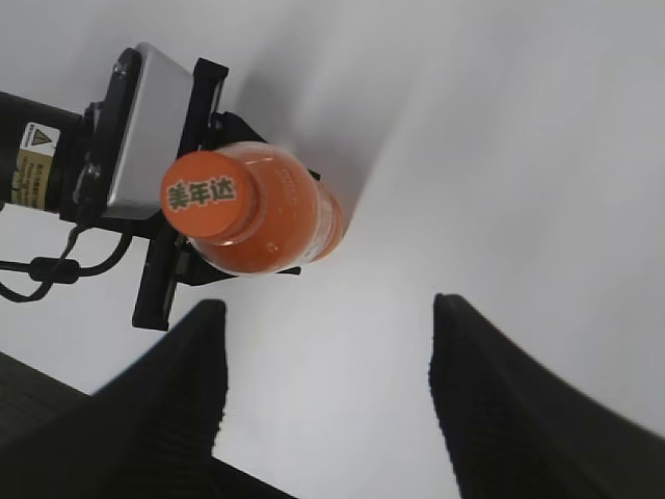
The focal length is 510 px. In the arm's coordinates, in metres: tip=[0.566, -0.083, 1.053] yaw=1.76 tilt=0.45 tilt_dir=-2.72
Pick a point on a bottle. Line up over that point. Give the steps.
Bottle: pixel (245, 202)
Going straight down, the gripper lands at: (362, 266)
Error right in the image: about -0.032 m
Error up in the image: about 0.036 m
Image right, in the arm's axes = (cos(yaw), sin(yaw)) = (cos(1.76), sin(1.76)) = (-0.188, 0.982)
Image up, in the arm's axes = (-sin(yaw), cos(yaw)) = (-0.982, -0.188)
Move = error right * image right + error up * image up = -0.032 * (-0.188, 0.982) + 0.036 * (-0.982, -0.188) = (-0.029, -0.038) m
Target = tip + move = (0.566, -0.083) + (-0.029, -0.038) = (0.537, -0.121) m
Length of the move = sqrt((-0.029)^2 + (-0.038)^2) = 0.048 m
Lined up to begin with (within 0.02 m)? 0.048 >= 0.02, so no
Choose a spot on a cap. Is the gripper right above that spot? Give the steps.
Cap: pixel (206, 194)
Going straight down, the gripper lands at: (362, 266)
Error right in the image: about -0.044 m
Error up in the image: about 0.038 m
Image right, in the arm's axes = (cos(yaw), sin(yaw)) = (cos(1.76), sin(1.76)) = (-0.188, 0.982)
Image up, in the arm's axes = (-sin(yaw), cos(yaw)) = (-0.982, -0.188)
Move = error right * image right + error up * image up = -0.044 * (-0.188, 0.982) + 0.038 * (-0.982, -0.188) = (-0.029, -0.050) m
Target = tip + move = (0.566, -0.083) + (-0.029, -0.050) = (0.537, -0.133) m
Length of the move = sqrt((-0.029)^2 + (-0.050)^2) = 0.058 m
Lined up (within 0.02 m)? 0.058 >= 0.02, so no
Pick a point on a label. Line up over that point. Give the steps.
Label: pixel (40, 139)
Going straight down, the gripper lands at: (362, 266)
Error right in the image: about -0.155 m
Error up in the image: about 0.072 m
Image right, in the arm's axes = (cos(yaw), sin(yaw)) = (cos(1.76), sin(1.76)) = (-0.188, 0.982)
Image up, in the arm's axes = (-sin(yaw), cos(yaw)) = (-0.982, -0.188)
Move = error right * image right + error up * image up = -0.155 * (-0.188, 0.982) + 0.072 * (-0.982, -0.188) = (-0.042, -0.166) m
Target = tip + move = (0.566, -0.083) + (-0.042, -0.166) = (0.524, -0.249) m
Length of the move = sqrt((-0.042)^2 + (-0.166)^2) = 0.171 m
Lined up to begin with (within 0.02 m)? 0.171 >= 0.02, so no
